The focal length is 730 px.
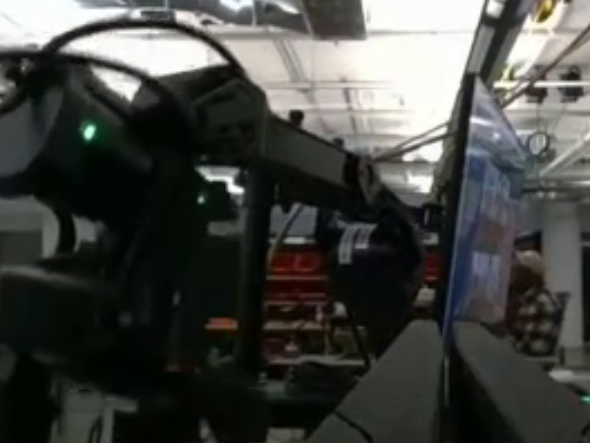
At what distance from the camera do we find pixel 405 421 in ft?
0.233

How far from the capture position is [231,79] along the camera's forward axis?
1.454 feet

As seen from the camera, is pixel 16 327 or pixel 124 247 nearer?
pixel 16 327

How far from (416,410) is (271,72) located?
5.089m

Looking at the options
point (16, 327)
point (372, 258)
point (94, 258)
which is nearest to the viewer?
point (16, 327)

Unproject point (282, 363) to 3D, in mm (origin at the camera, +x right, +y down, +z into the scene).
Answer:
(-18, 269, 1383)

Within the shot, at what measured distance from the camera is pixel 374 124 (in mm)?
5303

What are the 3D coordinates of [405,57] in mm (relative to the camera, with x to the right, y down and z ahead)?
(763, -1113, 4868)

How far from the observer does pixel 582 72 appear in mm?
4709

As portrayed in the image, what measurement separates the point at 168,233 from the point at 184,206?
0.73 inches

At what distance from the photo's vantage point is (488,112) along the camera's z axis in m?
1.261

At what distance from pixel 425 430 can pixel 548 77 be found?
16.654ft

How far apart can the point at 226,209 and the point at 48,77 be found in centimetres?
12.6

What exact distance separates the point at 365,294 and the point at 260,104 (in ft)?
0.819

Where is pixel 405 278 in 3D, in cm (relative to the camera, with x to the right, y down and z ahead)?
(9.8, 5.0, 62.3)

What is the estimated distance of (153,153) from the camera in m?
0.407

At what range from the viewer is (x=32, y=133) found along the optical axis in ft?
1.174

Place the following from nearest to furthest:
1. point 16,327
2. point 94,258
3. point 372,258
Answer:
point 16,327
point 94,258
point 372,258

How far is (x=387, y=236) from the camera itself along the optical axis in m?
0.621

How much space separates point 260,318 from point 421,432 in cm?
125.2

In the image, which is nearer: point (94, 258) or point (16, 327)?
point (16, 327)

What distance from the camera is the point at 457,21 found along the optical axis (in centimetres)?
419.5

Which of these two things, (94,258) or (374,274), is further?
(374,274)
